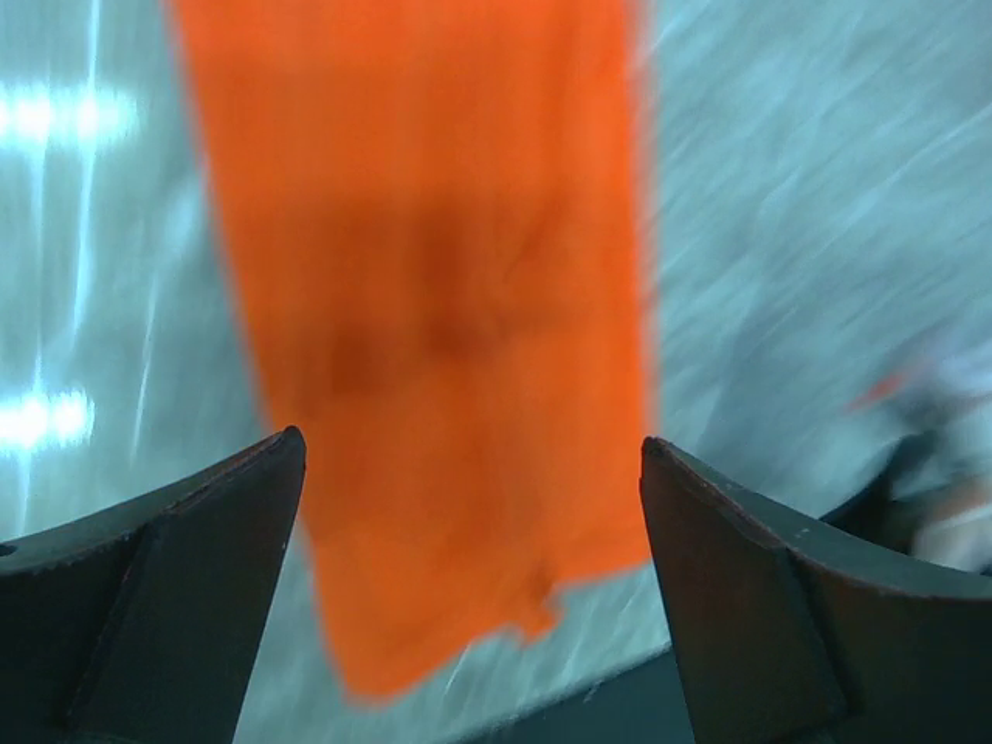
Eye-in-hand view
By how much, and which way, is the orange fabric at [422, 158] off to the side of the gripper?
0.02 m to the left
